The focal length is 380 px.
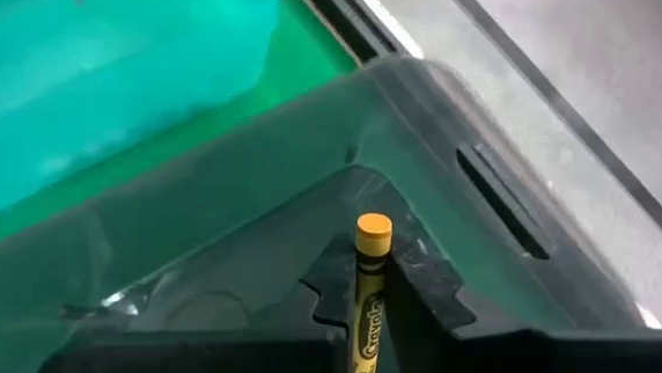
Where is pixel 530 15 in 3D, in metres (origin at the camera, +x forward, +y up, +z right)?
(1.513, 0.697, 0.816)

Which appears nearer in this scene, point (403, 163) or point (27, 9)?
point (403, 163)

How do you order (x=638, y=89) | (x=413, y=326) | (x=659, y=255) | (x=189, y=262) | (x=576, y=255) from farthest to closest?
(x=638, y=89) → (x=659, y=255) → (x=189, y=262) → (x=576, y=255) → (x=413, y=326)

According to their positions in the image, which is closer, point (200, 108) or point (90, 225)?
point (90, 225)

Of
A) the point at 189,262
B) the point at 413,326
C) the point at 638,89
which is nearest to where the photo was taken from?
the point at 413,326

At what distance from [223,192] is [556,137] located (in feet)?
4.694

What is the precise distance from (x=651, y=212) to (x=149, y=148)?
1.630 metres

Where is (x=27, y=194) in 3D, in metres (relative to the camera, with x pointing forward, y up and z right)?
(0.181, -0.004, -0.144)

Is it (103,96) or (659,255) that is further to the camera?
(659,255)

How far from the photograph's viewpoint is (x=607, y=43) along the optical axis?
153.3cm

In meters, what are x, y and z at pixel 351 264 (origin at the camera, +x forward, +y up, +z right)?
(0.084, -0.017, 0.005)

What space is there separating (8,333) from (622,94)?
6.134 ft

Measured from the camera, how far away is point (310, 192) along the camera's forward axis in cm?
20.1

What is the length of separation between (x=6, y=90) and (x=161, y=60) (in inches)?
4.16

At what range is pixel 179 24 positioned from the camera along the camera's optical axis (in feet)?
0.744

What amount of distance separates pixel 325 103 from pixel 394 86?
1.16 inches

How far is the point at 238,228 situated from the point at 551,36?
5.651 feet

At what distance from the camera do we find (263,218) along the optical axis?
192 mm

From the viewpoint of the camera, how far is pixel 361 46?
0.230 meters

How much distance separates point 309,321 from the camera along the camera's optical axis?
0.060 m

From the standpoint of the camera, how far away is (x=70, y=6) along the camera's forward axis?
22.0 centimetres

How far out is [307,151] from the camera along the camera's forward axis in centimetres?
17.5

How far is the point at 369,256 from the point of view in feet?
0.297
